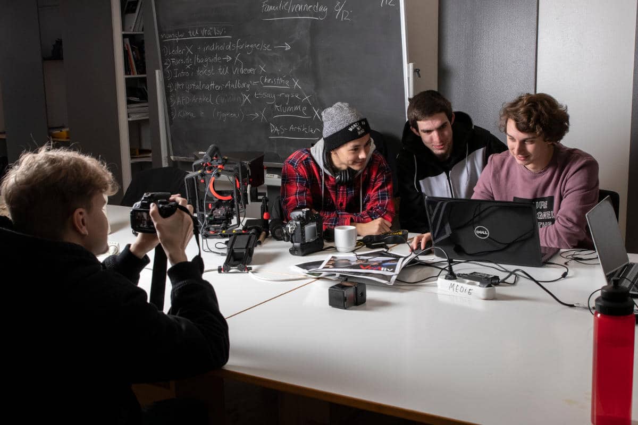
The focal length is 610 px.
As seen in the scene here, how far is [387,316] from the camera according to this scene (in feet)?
5.57

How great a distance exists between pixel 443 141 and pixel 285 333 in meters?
1.67

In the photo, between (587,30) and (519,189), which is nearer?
(519,189)

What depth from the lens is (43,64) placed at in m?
5.53

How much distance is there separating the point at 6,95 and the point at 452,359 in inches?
205

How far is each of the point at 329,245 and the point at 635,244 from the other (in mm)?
1913

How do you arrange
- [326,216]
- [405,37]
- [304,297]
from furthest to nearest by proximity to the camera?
1. [405,37]
2. [326,216]
3. [304,297]

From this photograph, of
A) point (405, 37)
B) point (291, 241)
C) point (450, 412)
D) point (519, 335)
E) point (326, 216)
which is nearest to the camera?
point (450, 412)

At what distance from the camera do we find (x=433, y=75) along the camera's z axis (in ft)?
12.3

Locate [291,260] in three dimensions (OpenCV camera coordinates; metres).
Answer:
(-0.10, 0.18, 2.31)

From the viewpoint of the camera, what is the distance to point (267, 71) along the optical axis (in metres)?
4.21

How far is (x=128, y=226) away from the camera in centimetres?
296

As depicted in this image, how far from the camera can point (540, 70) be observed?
347cm

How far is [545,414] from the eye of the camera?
1.16 metres

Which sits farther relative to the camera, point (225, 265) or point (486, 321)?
point (225, 265)

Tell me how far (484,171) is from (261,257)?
1.07 m

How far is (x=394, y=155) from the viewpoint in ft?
12.7

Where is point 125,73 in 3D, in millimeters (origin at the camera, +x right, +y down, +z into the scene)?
(-1564, -1130, 4949)

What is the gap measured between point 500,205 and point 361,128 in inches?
40.7

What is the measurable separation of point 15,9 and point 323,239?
13.6ft

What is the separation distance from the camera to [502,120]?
2586 millimetres

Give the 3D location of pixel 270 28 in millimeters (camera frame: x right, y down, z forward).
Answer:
(-326, -1246, 4148)

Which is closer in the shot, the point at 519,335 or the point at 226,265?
the point at 519,335
